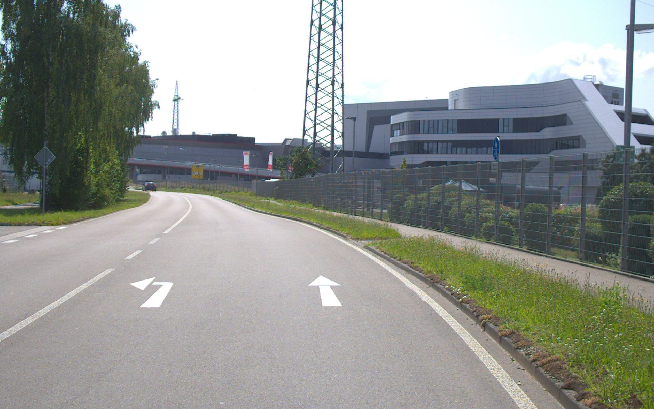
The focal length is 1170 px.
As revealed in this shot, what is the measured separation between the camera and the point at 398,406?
8.02 metres

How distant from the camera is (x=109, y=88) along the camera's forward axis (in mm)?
58960

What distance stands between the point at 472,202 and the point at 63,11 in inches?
1135

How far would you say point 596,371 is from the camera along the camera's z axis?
8.49 m

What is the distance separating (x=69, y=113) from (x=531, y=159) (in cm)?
3337

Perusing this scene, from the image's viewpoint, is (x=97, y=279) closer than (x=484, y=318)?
No

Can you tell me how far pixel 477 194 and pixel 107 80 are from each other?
28486mm

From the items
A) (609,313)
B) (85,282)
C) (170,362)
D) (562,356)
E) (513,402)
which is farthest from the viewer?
(85,282)

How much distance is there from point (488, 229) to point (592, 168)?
9.84 m

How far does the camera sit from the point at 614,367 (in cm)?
859

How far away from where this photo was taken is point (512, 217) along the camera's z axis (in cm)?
2921

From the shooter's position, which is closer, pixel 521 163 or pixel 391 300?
pixel 391 300

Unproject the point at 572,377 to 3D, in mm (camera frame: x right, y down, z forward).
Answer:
(1806, 1280, 8520)

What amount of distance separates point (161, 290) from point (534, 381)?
863 cm

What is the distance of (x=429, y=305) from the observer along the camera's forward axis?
14.7 meters

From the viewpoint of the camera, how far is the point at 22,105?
56.5 m

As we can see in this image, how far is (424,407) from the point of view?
26.0 feet

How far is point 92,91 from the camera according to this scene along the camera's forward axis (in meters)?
57.0

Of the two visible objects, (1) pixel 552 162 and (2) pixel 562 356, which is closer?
(2) pixel 562 356

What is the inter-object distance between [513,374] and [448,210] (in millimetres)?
28720

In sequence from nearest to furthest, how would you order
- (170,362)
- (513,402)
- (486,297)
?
(513,402) < (170,362) < (486,297)

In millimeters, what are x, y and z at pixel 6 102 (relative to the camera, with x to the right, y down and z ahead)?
(-15694, -4817, 57632)

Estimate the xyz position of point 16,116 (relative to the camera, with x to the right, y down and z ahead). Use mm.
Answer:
(-14980, -4057, 56676)
